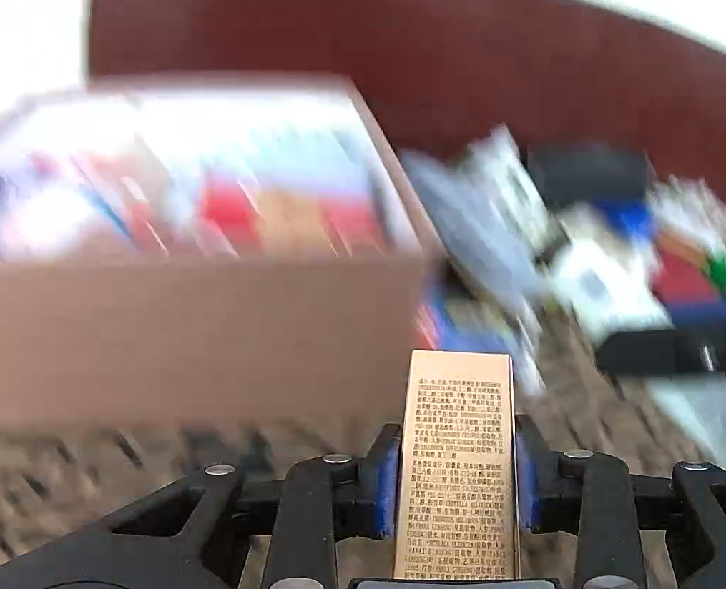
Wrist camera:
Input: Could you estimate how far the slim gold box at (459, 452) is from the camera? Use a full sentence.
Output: The slim gold box at (459, 452) is at a depth of 4.8 inches.
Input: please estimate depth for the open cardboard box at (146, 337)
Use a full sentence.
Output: The camera's distance to the open cardboard box at (146, 337) comes out to 8.8 inches.
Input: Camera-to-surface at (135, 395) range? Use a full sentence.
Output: Seen from the camera, the surface at (135, 395) lies at a depth of 9.7 inches.
